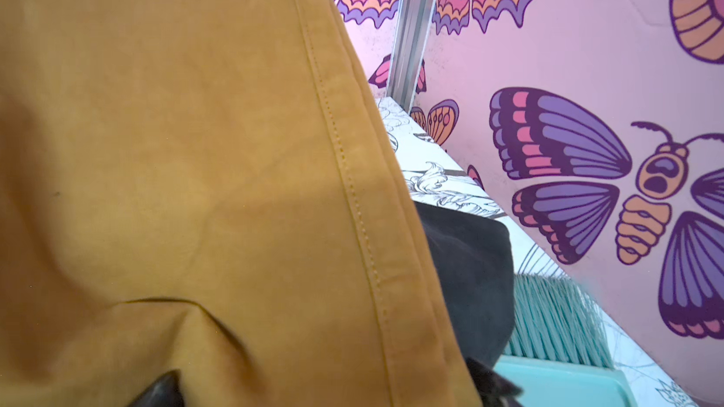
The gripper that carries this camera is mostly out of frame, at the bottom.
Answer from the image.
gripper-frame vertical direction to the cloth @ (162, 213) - Up.
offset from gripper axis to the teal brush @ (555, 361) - Right by 14.4 cm, then down by 6.3 cm.
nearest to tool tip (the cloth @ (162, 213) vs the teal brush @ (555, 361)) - The cloth.
